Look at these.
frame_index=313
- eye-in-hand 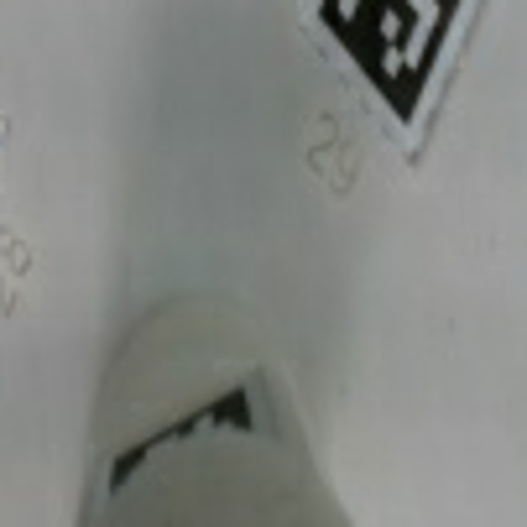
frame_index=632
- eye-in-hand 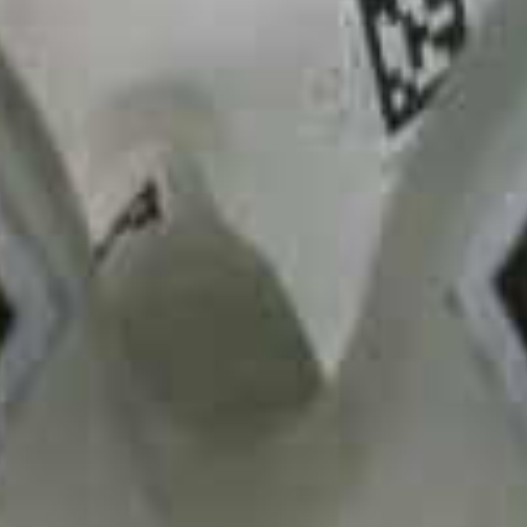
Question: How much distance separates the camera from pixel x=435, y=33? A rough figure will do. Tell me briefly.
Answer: Looks like 0.18 meters.

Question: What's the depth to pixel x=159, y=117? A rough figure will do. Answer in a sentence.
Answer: It's 0.17 meters away.

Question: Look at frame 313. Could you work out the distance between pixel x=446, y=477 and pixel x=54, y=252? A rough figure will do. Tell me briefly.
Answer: Roughly 0.08 meters in a straight line.

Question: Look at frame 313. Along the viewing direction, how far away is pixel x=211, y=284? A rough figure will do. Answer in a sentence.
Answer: It's roughly 0.15 meters from the lens.

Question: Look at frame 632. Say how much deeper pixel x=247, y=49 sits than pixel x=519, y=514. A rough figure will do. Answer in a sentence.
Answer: That's about 0.11 meters.

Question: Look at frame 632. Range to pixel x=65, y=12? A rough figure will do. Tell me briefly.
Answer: Looks like 0.16 meters.

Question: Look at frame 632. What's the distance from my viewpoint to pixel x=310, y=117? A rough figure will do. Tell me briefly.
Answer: Maybe 0.18 meters.

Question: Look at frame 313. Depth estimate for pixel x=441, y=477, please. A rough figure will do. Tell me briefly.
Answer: About 0.16 meters.

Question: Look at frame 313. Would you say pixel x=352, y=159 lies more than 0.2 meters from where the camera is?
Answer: no

